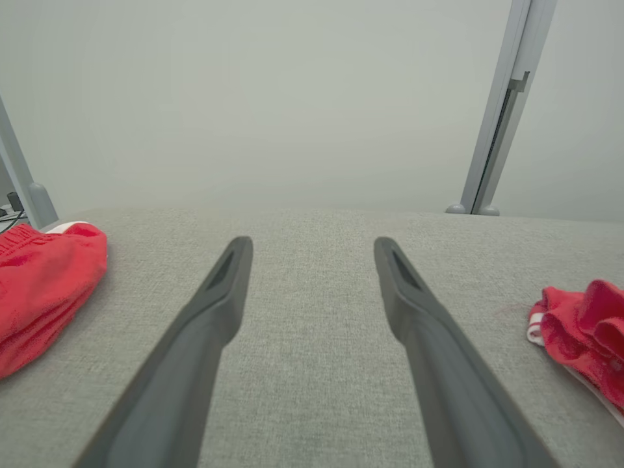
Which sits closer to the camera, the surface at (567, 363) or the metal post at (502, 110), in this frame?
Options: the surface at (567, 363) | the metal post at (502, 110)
the surface at (567, 363)
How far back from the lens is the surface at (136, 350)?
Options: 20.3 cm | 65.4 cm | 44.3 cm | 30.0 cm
20.3 cm
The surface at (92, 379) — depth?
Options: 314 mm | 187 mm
187 mm
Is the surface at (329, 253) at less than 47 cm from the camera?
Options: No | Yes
Yes
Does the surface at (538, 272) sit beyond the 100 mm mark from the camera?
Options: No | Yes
Yes
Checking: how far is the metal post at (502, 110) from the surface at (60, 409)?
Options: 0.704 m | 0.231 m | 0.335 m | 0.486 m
0.704 m
